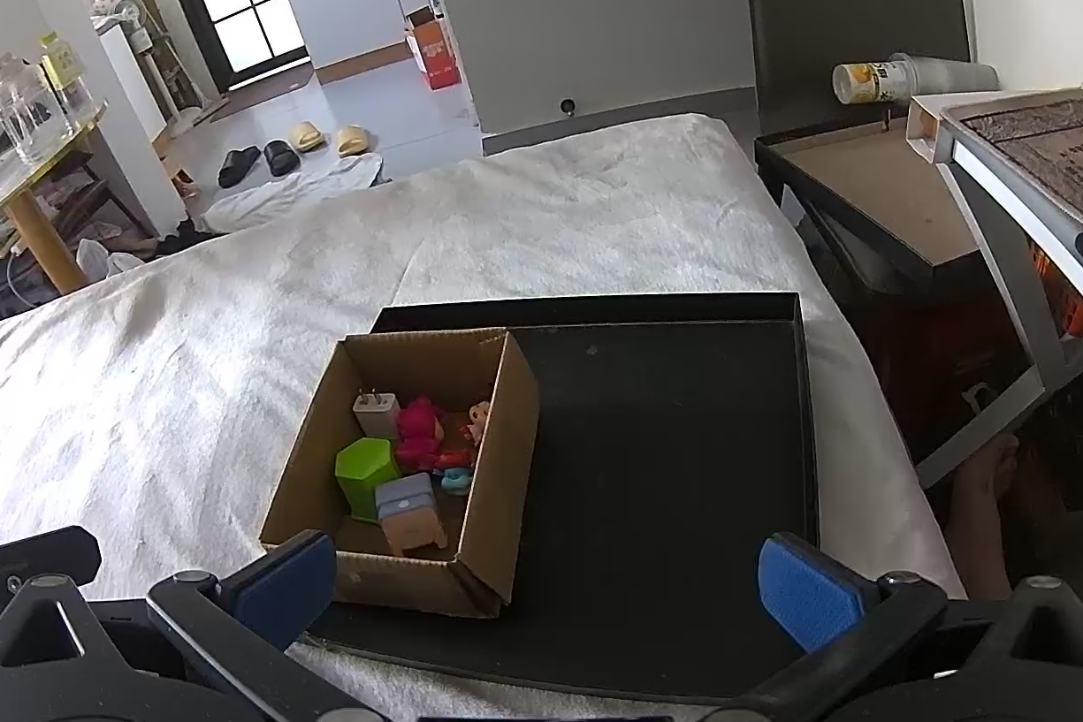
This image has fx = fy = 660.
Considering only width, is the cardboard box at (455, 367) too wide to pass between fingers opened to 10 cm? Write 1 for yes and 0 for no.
1

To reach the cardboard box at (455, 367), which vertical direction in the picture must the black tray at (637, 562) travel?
up

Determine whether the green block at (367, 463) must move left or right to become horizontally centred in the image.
right

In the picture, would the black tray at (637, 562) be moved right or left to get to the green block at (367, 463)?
left

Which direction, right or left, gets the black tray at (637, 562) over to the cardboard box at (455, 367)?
left

